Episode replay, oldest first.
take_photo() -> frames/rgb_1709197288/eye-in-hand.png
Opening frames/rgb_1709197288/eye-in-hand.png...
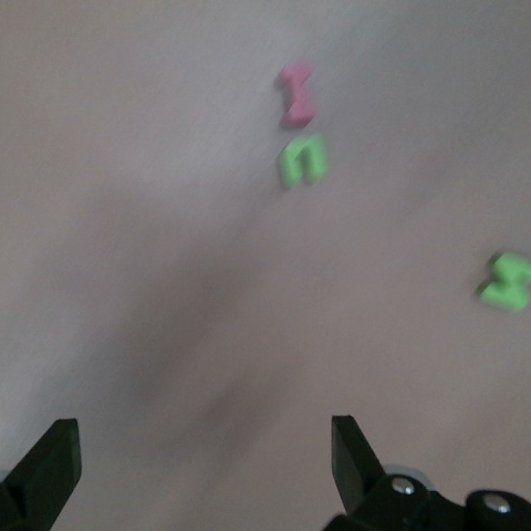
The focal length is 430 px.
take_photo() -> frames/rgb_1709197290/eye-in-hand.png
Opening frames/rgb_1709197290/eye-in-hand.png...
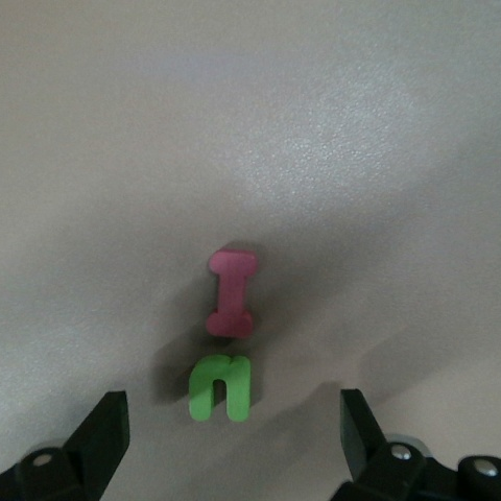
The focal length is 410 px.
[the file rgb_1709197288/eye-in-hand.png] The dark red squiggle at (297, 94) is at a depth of 0.25 meters.
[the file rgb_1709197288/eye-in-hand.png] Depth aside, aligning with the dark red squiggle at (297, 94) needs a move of 0.05 meters right and 0.15 meters up.
